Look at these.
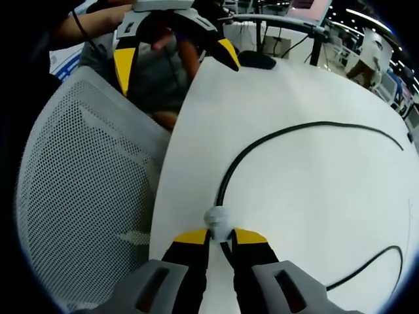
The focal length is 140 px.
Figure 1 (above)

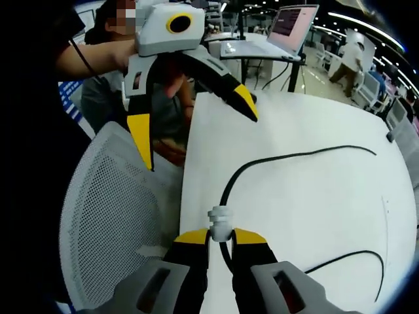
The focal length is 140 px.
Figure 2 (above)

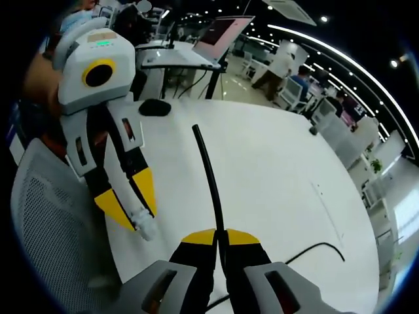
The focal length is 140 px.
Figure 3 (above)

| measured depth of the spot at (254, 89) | 3.36 meters. |
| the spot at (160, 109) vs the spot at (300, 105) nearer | The spot at (160, 109). |
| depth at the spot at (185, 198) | 0.25 meters. |
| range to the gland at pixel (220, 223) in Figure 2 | 0.11 meters. |
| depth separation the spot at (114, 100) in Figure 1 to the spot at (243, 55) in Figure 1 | 0.12 meters. |
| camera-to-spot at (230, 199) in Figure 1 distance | 0.14 meters. |
